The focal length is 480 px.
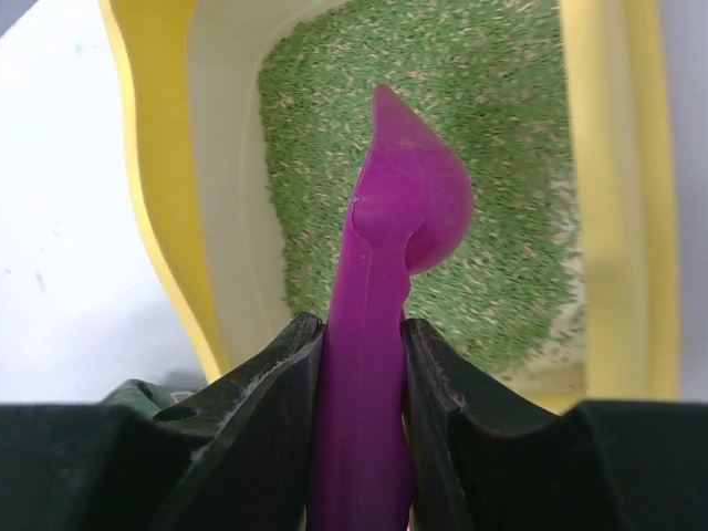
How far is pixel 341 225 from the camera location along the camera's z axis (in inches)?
14.13

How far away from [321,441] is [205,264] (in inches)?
9.27

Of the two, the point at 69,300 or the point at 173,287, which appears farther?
the point at 69,300

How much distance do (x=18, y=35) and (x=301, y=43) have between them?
1.265 ft

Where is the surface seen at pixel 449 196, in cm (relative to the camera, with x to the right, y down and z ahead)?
(3.5, -2.5, 17.2)

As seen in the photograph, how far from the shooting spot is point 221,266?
338 mm

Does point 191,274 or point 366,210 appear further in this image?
point 191,274

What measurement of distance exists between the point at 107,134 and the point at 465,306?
0.395 m

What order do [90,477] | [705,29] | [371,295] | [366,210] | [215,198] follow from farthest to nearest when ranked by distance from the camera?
[215,198]
[705,29]
[366,210]
[371,295]
[90,477]

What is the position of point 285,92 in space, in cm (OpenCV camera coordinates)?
(-5.2, -13.2, 36.4)

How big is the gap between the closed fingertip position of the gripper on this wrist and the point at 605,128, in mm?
108

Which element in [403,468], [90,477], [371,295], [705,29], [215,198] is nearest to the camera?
[90,477]

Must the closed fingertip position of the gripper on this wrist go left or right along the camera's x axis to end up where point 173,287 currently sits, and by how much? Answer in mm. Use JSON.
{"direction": "left", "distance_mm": 108}

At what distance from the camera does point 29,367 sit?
59.0cm

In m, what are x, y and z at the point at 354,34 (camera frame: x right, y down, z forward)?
(0.001, -0.163, 0.336)

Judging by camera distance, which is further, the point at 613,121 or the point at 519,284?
the point at 519,284

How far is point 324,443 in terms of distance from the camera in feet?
0.341

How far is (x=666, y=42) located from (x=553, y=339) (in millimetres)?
187

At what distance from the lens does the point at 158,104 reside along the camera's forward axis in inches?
11.25

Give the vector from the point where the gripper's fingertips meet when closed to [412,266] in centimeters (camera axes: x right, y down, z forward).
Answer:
(1.7, -1.7, 0.9)

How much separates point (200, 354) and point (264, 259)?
10.1 centimetres

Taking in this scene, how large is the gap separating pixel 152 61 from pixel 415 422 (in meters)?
0.269

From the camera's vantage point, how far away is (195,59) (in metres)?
0.321

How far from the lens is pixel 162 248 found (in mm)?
274

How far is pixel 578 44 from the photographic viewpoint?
0.523 ft

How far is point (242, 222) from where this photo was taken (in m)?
0.364

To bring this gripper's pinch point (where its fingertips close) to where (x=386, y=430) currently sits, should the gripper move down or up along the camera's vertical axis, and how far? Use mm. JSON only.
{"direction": "down", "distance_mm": 19}
